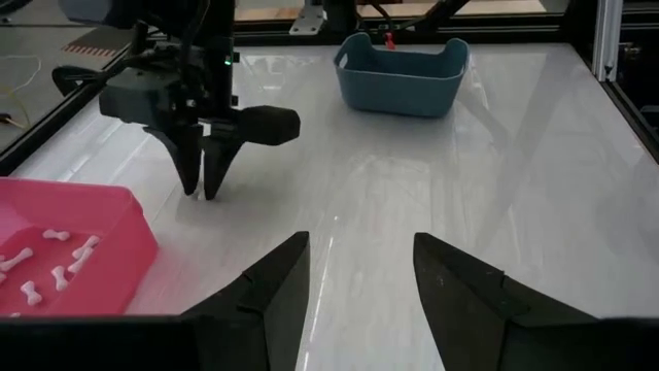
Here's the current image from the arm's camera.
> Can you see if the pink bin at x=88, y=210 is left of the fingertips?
Yes.
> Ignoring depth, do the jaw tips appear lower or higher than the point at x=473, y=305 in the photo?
Higher.
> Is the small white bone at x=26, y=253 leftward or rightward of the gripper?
left
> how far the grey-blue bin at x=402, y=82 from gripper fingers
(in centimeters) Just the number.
30.2
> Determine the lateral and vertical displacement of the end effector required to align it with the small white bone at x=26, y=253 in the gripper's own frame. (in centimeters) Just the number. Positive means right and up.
-29.6, -10.6
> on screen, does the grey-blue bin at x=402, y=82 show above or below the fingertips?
Above.
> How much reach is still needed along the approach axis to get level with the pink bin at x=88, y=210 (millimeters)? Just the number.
176
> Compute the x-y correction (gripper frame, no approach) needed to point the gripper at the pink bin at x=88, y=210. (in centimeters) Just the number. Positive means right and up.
-23.2, -6.5
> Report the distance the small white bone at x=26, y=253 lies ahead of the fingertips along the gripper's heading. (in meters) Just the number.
0.171
